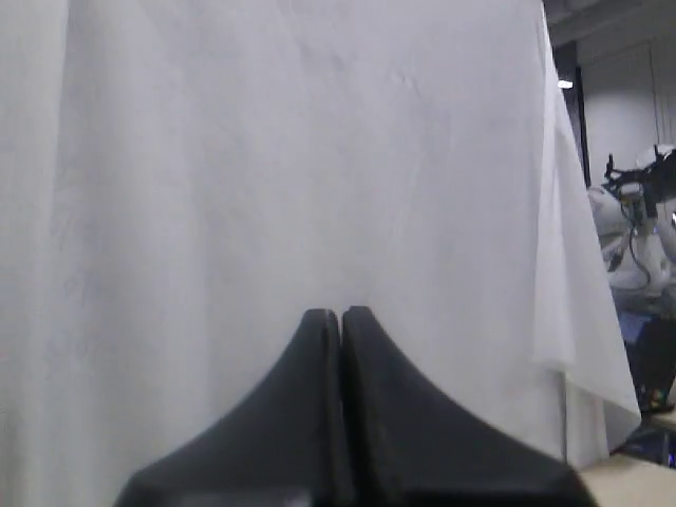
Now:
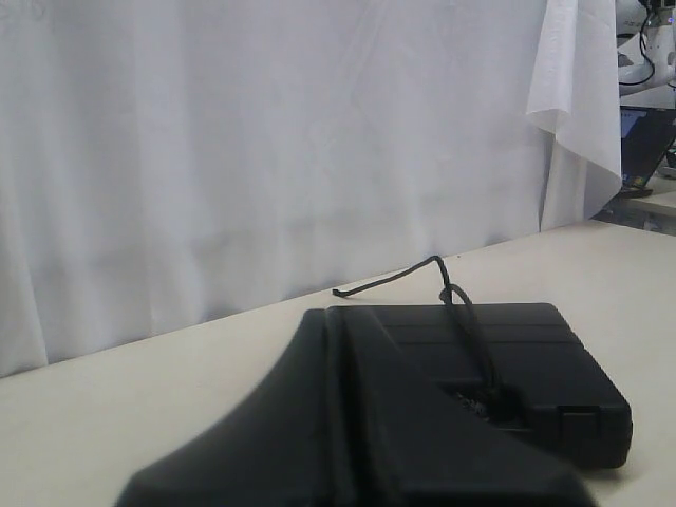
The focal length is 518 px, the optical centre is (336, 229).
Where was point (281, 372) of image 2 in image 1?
on the gripper
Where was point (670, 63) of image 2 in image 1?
[664, 270]
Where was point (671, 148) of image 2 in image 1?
out of view
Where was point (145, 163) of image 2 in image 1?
hidden
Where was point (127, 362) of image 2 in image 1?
out of view
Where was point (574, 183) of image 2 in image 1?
[594, 416]
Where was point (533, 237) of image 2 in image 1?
hidden
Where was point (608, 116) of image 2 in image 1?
[614, 349]
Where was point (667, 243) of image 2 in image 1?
out of view
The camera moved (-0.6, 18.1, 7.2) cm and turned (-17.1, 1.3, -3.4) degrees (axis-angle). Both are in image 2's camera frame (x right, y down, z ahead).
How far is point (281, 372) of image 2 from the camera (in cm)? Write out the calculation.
Match in image 1: it moves with the camera, so can't triangulate
Depth: about 8.6 cm
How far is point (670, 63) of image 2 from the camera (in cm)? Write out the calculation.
Match in image 1: (664, 270)
Lens distortion: small
With the camera's turn undone = (664, 270) rotated by (17.1, -1.3, 3.4) degrees = (654, 133)
Disparity in y = 133 - 63 = 70 px
Pixels from centre = 133 - 229 = -96 px
Depth = (focal length * move down - pixels from centre * move ahead) / disparity = (518 * 18.1 - (-96) * 7.2) / 70 = (9375.8 - (-691.2)) / 70 = 10067 / 70 = 143.8 cm
